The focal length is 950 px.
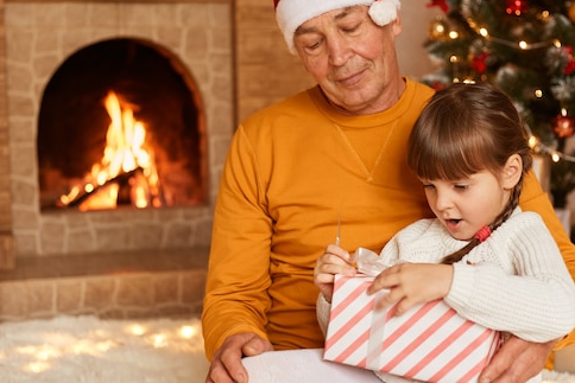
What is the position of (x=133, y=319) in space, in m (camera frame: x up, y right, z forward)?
(-0.45, -0.54, 3.33)

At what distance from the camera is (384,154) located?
6.51 feet

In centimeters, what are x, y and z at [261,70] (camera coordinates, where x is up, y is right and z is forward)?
(48, -10, 377)

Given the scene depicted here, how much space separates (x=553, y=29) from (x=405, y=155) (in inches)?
49.1

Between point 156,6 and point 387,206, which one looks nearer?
point 387,206

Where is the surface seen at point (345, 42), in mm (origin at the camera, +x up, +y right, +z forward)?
(298, 115, 1897)

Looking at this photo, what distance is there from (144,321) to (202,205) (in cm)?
82

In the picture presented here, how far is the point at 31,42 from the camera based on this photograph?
3.64 metres

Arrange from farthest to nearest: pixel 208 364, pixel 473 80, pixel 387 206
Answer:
pixel 473 80
pixel 208 364
pixel 387 206

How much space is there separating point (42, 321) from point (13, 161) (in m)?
0.77

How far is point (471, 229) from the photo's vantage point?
1740mm

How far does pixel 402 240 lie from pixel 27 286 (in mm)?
1859

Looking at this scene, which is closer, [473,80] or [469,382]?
[469,382]

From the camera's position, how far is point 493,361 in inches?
63.0

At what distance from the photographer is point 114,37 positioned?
373cm

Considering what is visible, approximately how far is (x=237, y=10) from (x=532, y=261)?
92.0 inches

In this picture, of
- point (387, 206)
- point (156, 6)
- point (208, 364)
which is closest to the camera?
point (387, 206)

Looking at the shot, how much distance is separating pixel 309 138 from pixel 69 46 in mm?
1941

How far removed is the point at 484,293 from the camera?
60.5 inches

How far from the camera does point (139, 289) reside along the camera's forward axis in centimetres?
338

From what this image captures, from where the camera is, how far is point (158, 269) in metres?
3.43

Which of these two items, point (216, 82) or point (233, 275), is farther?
point (216, 82)

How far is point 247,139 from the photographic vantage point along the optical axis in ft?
6.72
